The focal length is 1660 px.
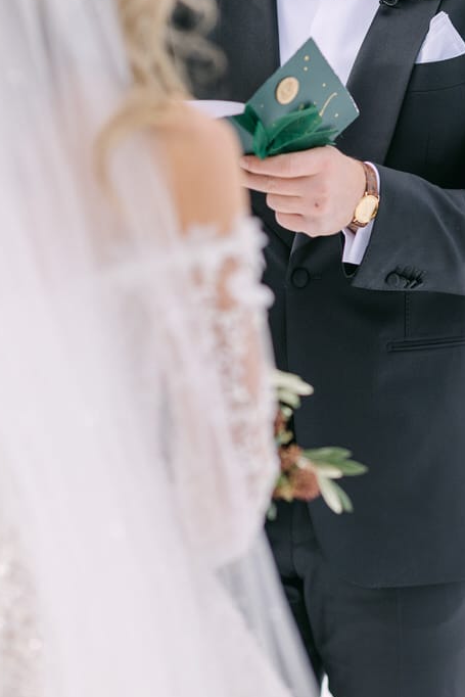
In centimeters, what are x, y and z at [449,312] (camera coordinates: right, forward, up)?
(35, 269, 6)

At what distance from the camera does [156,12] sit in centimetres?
185

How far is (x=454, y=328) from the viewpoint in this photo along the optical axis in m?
2.70

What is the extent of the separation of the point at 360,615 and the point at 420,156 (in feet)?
2.45

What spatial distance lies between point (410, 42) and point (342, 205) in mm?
364

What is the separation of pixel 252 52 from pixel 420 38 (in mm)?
285

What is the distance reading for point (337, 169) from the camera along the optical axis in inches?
93.4

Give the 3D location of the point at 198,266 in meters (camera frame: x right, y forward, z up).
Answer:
(-0.04, 1.84, 0.09)

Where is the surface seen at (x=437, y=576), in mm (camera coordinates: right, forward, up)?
(327, 2671, -363)

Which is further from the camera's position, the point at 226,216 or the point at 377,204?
the point at 377,204

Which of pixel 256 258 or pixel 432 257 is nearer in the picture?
pixel 256 258

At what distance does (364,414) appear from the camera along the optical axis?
2.67 m

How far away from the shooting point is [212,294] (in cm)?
186

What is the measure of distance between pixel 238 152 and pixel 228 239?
11.2 inches

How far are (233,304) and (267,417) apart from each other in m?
0.17

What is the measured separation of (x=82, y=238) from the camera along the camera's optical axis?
5.93ft

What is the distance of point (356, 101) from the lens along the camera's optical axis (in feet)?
8.62

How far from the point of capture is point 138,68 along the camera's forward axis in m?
1.84

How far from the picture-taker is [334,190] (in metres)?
2.37

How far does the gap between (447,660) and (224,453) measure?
96cm

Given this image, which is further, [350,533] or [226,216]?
[350,533]
